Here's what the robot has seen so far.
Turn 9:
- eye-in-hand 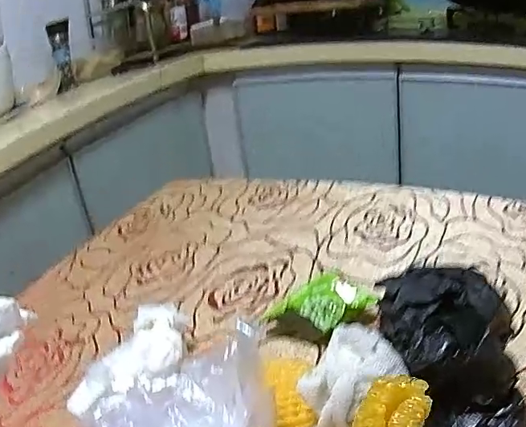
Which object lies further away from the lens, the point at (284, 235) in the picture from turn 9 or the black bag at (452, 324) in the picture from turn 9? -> the point at (284, 235) in the picture from turn 9
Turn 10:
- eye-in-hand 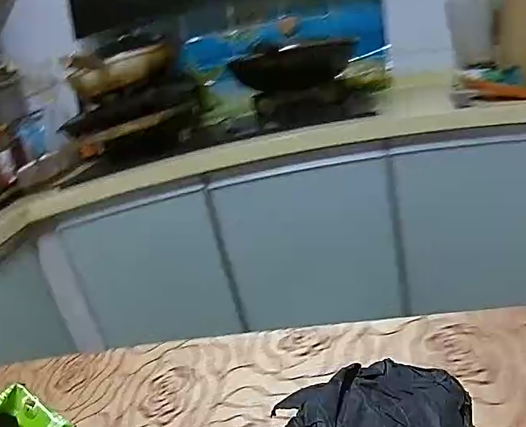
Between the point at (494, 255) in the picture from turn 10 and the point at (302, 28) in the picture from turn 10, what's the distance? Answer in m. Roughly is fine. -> roughly 0.87m
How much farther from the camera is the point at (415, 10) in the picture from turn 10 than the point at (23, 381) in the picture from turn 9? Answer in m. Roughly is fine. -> 1.03m
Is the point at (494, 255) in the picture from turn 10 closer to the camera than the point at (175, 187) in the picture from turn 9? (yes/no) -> no
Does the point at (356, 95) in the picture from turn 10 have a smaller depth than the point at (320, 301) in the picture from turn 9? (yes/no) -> no
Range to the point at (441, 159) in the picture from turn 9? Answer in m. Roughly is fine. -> roughly 0.99m
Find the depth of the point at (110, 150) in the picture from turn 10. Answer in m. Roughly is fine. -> roughly 1.30m
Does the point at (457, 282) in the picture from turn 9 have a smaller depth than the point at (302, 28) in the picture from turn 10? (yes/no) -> yes
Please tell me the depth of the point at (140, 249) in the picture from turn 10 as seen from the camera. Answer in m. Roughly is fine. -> roughly 1.06m
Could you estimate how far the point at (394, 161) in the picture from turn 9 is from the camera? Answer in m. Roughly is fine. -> roughly 1.03m
